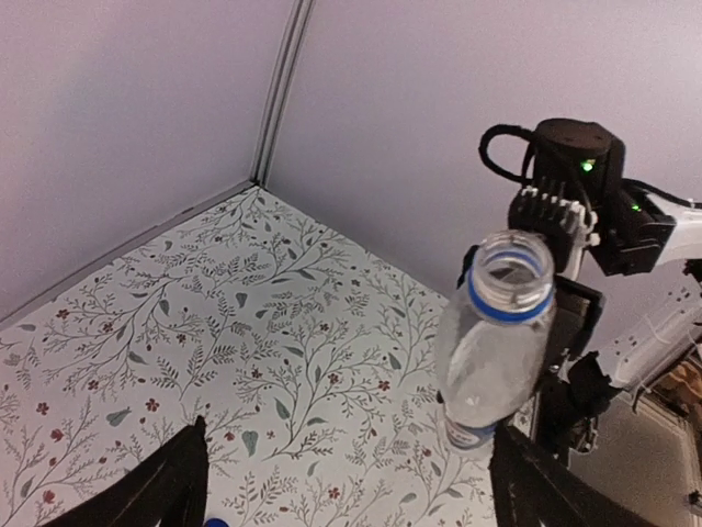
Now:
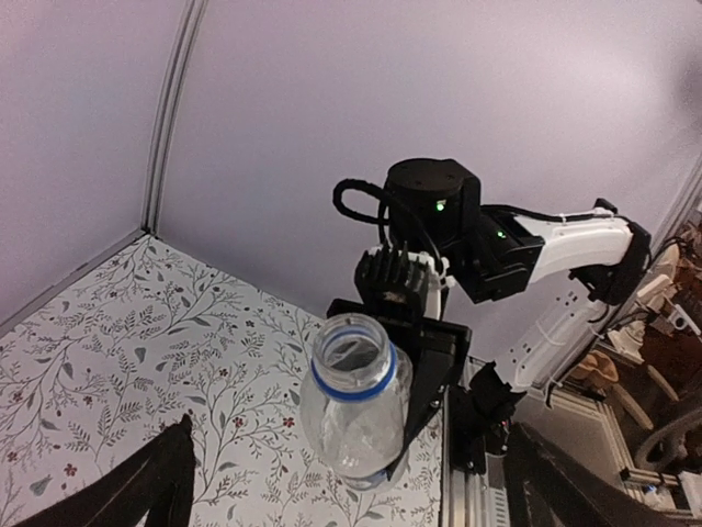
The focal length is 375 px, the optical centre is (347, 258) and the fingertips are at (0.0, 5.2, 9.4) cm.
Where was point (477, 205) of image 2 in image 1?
[619, 173]
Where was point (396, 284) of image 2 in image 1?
[551, 223]
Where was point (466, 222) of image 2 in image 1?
[608, 188]
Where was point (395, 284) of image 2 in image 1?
[550, 223]
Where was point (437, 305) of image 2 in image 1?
[575, 264]
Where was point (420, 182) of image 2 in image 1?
[569, 139]
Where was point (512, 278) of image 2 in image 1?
[645, 253]
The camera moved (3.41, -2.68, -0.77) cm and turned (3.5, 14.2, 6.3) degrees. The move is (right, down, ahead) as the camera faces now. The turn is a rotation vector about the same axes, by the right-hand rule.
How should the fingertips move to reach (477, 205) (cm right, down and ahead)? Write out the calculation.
In image 1: (619, 173)
Lens distortion: too large to triangulate
Estimated depth ≈ 28.4 cm
Right of the camera ≈ 10.3 cm
Down from the camera ≈ -4.2 cm
From the fingertips = (right, down, depth) - fingertips = (10.3, -4.2, 28.4) - (0.0, 5.2, 9.4) = (10.3, -9.4, 19.0) cm
Between the fingers? no
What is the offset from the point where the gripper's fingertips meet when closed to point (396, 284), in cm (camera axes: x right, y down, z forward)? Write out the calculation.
In image 1: (551, 223)
Lens distortion: too large to triangulate
Estimated depth ≈ 19.1 cm
Right of the camera = (x - centre x) * depth / focal length = (396 - 347) * 19.1 / 375 = 2.5 cm
Down from the camera = (y - centre y) * depth / focal length = (284 - 258) * 19.1 / 375 = 1.3 cm
From the fingertips = (right, down, depth) - fingertips = (2.5, 1.3, 19.1) - (0.0, 5.2, 9.4) = (2.5, -3.9, 9.7) cm
Between the fingers? no
